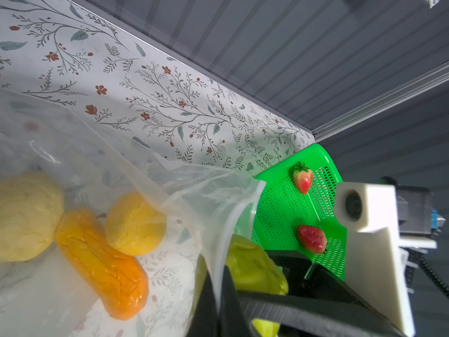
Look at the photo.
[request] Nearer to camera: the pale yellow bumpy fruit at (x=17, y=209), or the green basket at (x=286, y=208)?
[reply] the pale yellow bumpy fruit
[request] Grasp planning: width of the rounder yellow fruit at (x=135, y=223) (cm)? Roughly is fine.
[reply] around 6 cm
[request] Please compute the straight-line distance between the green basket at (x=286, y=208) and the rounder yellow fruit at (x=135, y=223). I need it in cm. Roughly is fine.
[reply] around 41 cm
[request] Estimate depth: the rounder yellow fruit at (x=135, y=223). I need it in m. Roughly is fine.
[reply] around 0.18 m
